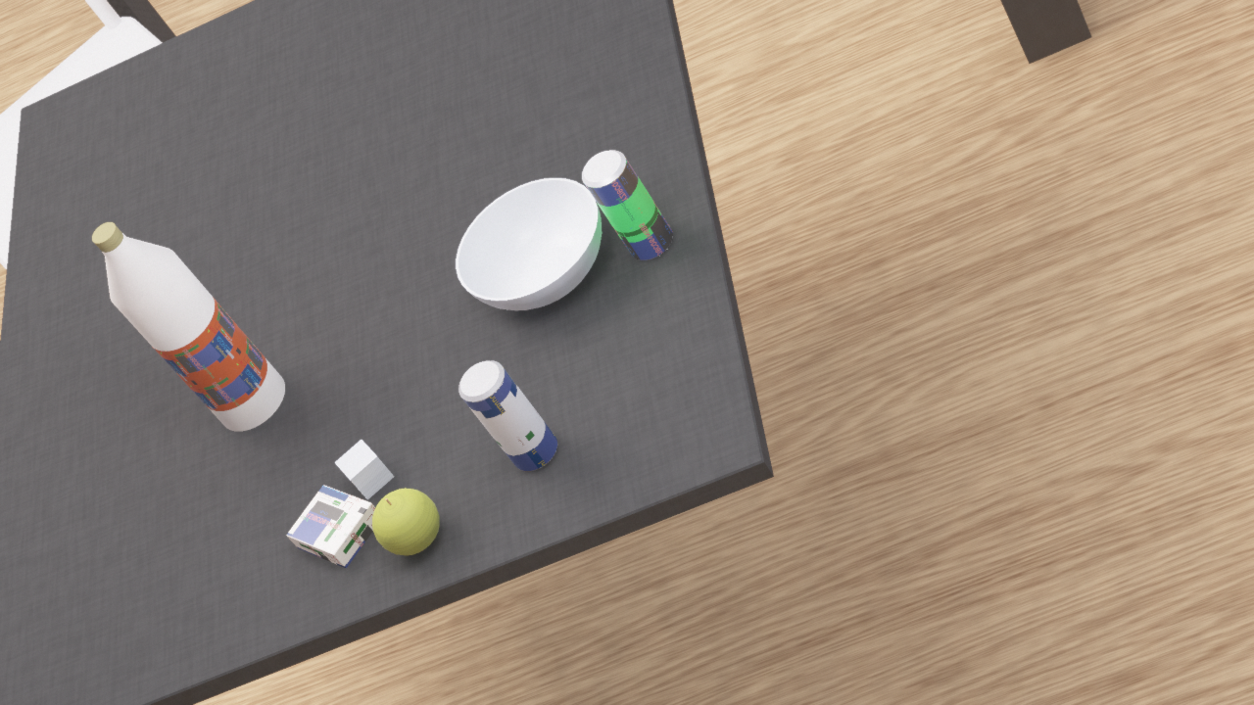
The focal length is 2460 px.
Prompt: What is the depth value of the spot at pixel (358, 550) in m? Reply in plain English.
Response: Looking through the camera, the spot at pixel (358, 550) is about 2.65 metres away.

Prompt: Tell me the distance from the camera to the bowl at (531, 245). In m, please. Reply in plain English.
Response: From where the picture was taken, the bowl at (531, 245) is about 2.84 metres away.

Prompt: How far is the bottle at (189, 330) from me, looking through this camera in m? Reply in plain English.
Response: The camera sees the bottle at (189, 330) at a depth of 2.74 metres.

